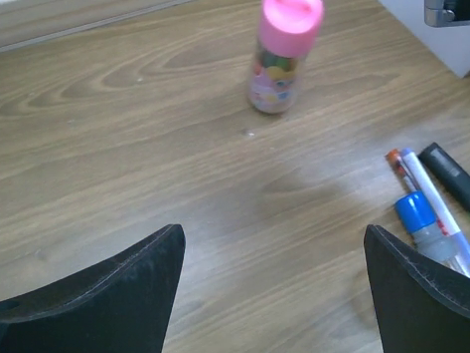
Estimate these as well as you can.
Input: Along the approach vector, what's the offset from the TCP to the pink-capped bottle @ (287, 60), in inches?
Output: The approach depth from the fingertips to the pink-capped bottle @ (287, 60) is about 6.8 in.
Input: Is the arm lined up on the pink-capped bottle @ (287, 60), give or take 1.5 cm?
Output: No
